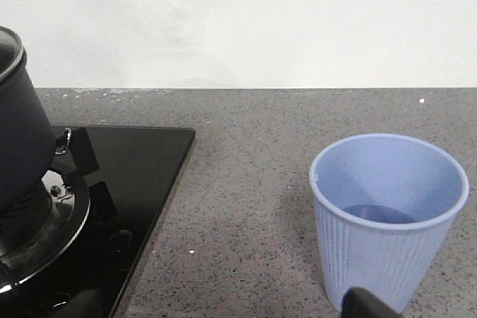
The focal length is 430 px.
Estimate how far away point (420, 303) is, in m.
0.297
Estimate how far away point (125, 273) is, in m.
0.334
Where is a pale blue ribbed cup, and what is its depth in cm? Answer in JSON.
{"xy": [391, 192], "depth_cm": 28.1}
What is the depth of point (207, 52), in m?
0.517
